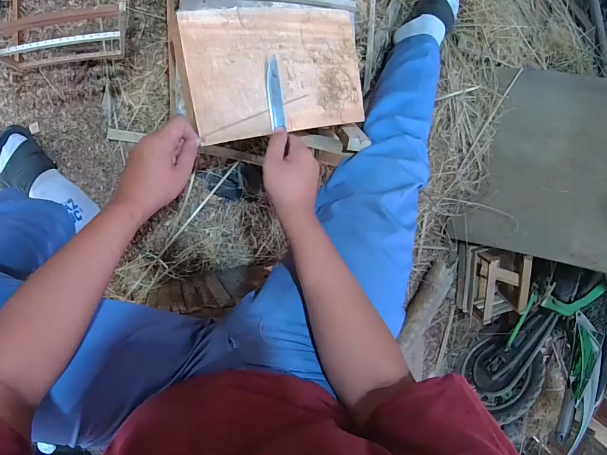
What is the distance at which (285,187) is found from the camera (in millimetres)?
474

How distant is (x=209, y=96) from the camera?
45.3 centimetres

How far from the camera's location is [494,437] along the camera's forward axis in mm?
244

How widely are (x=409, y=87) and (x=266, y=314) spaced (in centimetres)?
53.2

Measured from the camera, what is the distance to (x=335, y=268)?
0.441m

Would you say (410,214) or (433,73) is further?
(433,73)

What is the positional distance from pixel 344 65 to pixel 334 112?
0.083m

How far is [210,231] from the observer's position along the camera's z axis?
2.398 feet

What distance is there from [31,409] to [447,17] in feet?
3.634

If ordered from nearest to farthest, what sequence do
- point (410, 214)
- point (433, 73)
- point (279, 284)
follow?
point (279, 284), point (410, 214), point (433, 73)

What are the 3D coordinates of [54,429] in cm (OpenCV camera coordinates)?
(-24.7, 21.2, 27.3)

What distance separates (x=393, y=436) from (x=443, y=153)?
757mm

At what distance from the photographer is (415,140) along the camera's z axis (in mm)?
605

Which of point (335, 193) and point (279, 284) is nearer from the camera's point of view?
point (279, 284)

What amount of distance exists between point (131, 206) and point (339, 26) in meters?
0.431

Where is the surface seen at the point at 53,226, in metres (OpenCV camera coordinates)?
(-0.363, -0.004, 0.451)

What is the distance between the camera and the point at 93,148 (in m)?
0.609

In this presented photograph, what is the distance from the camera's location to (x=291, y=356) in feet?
1.367

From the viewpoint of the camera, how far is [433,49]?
2.446 feet

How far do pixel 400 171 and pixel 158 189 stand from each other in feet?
1.184

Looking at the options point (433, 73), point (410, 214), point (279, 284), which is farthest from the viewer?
point (433, 73)

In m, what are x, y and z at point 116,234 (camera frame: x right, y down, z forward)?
(-0.188, 0.006, 0.337)
